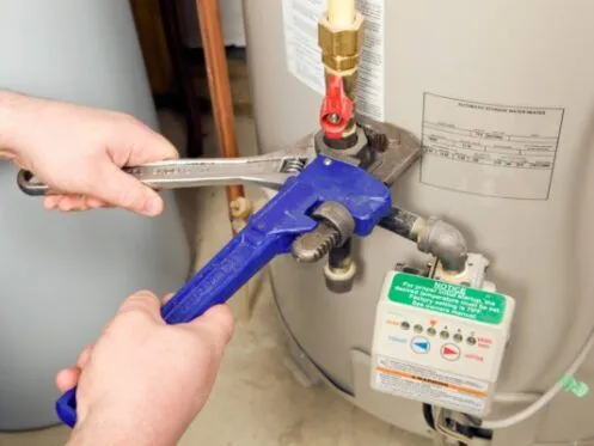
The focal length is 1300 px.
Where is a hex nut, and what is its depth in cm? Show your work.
Position in the image: (341, 37)
Endpoints: (318, 38), (362, 37)
Span in the image = √((362 - 318)² + (38 - 37)²) = 44 px
True span ≈ 3.4 cm
Distance = focal length × true span / span in the image = 1300 × 3.4 / 44 = 100.5 cm
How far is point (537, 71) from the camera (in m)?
1.014
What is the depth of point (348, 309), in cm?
134.0
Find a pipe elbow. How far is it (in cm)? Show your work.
Position in the image: (444, 244)
Endpoints: (426, 224), (465, 267)
Span in the image = √((465 - 426)² + (267 - 224)²) = 58 px
True span ≈ 4.8 cm
Distance = focal length × true span / span in the image = 1300 × 4.8 / 58 = 107.6 cm
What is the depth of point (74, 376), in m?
1.041
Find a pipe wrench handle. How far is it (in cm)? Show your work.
Position in the image: (222, 275)
Endpoints: (57, 414), (308, 218)
Span in the image = √((308 - 57)² + (414 - 218)²) = 318 px
True span ≈ 25.3 cm
Distance = focal length × true span / span in the image = 1300 × 25.3 / 318 = 103.4 cm
